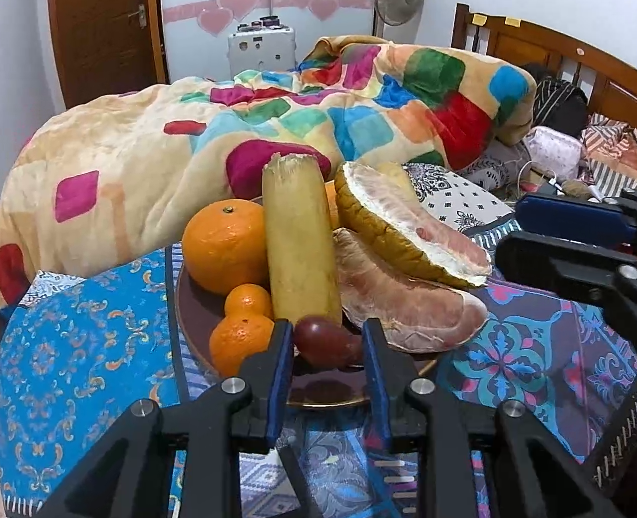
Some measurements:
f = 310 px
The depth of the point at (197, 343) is 160 millimetres.
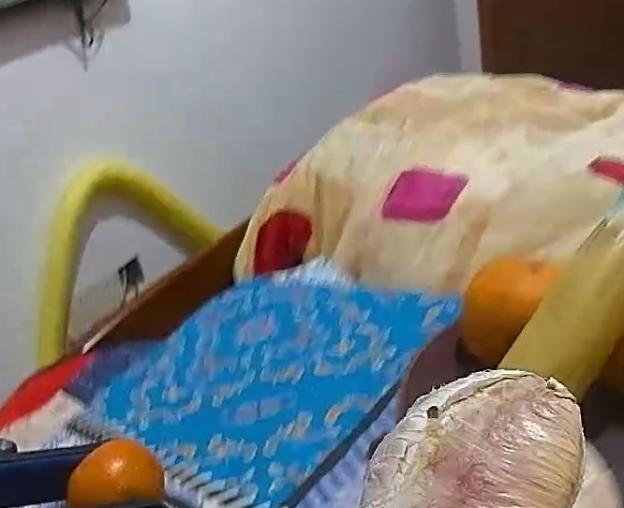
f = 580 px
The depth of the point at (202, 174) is 1576 millimetres.
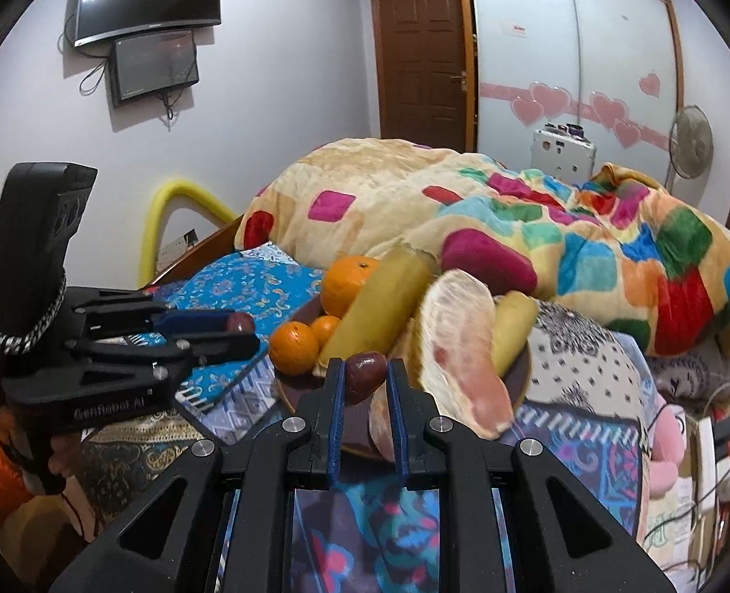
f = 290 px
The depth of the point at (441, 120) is 2141 millimetres.
